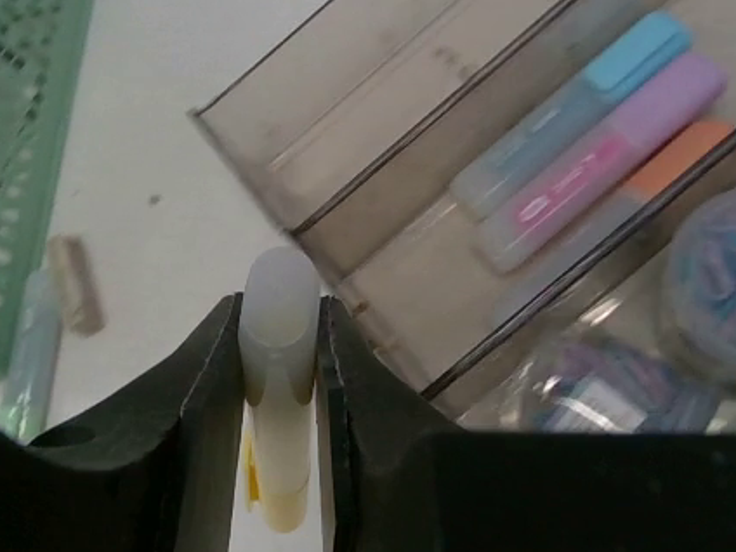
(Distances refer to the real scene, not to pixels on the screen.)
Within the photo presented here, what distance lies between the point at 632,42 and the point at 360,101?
12.7cm

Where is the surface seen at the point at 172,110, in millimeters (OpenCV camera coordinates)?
(-112, -95, 378)

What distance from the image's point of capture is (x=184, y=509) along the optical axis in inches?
2.78

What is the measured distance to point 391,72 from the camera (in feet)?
1.122

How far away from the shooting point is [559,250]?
0.951ft

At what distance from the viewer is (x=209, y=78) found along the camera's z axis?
1.233 ft

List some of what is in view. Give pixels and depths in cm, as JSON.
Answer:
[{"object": "yellow highlighter", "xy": [280, 334], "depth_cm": 12.6}, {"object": "tray", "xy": [328, 47], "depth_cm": 31.0}]

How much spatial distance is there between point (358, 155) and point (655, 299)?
0.147 m

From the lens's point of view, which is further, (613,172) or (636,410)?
(613,172)

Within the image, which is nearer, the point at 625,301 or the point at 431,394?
the point at 431,394

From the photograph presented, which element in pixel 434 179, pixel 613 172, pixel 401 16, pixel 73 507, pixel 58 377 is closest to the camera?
pixel 73 507

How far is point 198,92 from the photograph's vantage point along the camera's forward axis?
376 mm

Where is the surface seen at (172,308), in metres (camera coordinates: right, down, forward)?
(-0.099, 0.016, 0.341)

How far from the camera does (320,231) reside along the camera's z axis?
27.0 cm

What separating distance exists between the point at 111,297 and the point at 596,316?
238 millimetres

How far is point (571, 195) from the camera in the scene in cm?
28.4

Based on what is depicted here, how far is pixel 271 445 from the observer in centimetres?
15.3

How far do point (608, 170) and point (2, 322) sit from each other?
304mm
